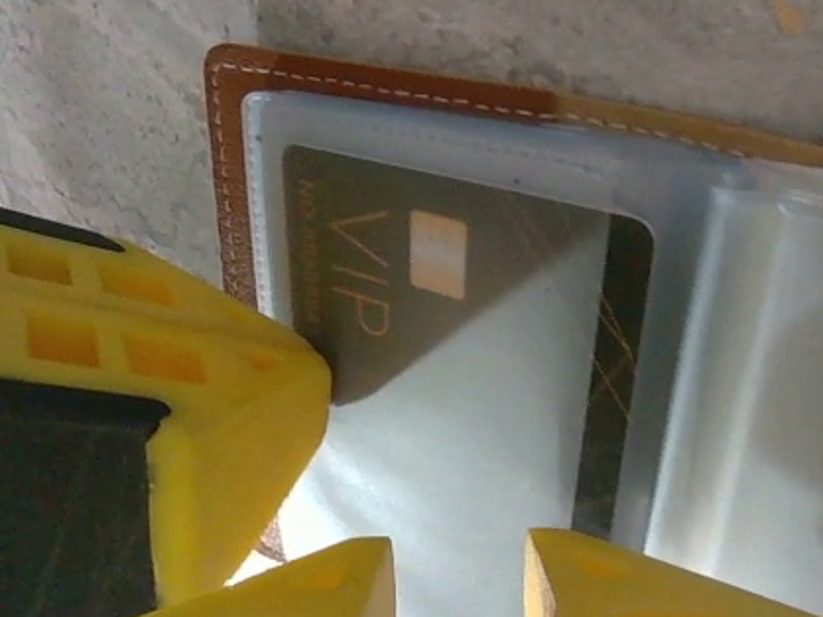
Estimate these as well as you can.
(1) What translation, sideways and vertical only, points the jaws at the greyish credit card @ x=406, y=255? Measure in inches. Just the number. Count right and down as positive.
Solution: (-0.3, -1.2)
(2) Approach-axis distance from fingertips to the greyish credit card @ x=406, y=255, please. Measure in inches. Just the number.
Solution: 1.0
